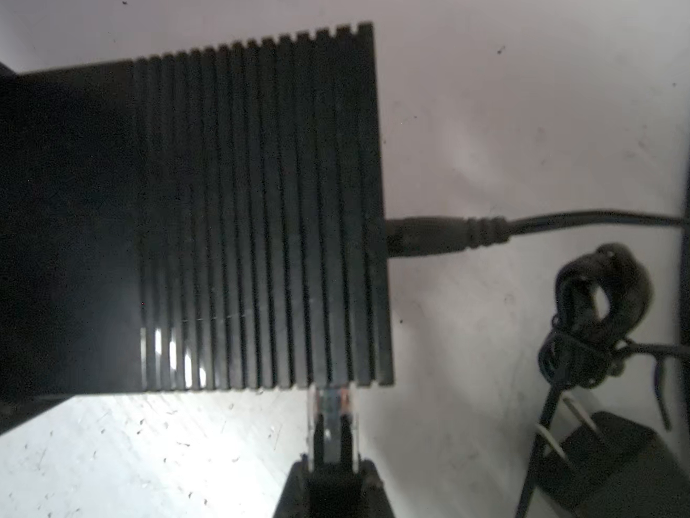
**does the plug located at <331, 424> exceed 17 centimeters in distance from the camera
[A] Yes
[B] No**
B

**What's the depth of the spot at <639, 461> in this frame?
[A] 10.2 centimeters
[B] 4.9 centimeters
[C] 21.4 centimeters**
A

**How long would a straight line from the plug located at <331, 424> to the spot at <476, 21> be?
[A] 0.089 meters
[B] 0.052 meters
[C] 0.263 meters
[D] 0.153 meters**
D

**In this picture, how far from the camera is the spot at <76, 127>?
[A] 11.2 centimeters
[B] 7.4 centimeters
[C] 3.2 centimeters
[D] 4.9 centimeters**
B

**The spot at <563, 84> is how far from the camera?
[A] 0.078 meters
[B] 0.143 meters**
B

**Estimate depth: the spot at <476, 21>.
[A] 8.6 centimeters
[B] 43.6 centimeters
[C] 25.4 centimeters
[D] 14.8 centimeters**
D

